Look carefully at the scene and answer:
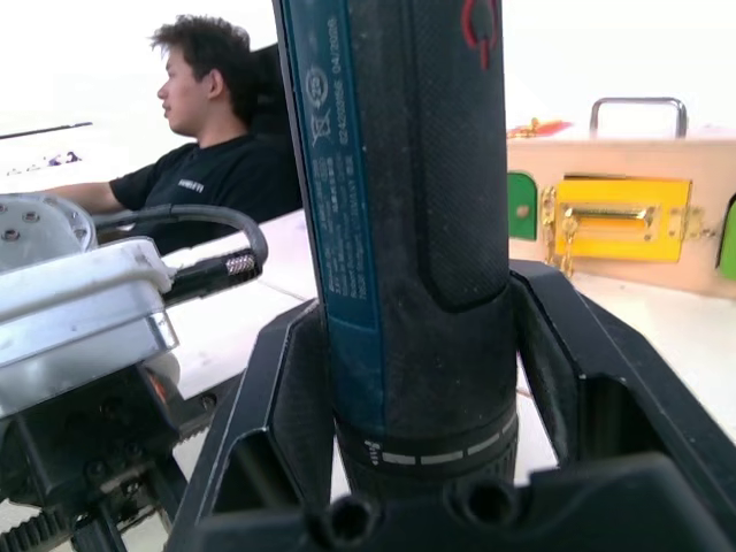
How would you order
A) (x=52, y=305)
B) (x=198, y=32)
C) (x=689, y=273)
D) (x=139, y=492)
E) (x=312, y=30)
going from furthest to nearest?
(x=198, y=32)
(x=689, y=273)
(x=139, y=492)
(x=52, y=305)
(x=312, y=30)

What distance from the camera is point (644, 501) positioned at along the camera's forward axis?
0.042 metres

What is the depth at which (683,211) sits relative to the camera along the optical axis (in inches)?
12.84

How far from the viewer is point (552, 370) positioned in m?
0.066

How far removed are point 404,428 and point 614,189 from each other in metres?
0.343

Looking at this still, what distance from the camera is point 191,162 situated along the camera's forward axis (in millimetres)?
972

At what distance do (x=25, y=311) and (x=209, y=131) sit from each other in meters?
1.035

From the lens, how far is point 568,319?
0.067 m

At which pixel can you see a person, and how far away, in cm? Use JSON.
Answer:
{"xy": [217, 148], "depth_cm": 97.0}

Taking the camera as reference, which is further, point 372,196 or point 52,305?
point 52,305

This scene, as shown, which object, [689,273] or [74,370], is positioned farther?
[689,273]

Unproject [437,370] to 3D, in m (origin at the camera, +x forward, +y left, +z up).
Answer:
(0.074, -0.011, -0.016)

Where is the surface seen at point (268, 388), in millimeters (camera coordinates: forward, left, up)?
(67, 15, -17)

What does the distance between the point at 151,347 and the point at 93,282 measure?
0.020m

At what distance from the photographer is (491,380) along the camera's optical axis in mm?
78

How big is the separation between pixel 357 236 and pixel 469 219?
0.057ft

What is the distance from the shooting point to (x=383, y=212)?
0.066 metres

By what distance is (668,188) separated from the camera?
1.076 ft
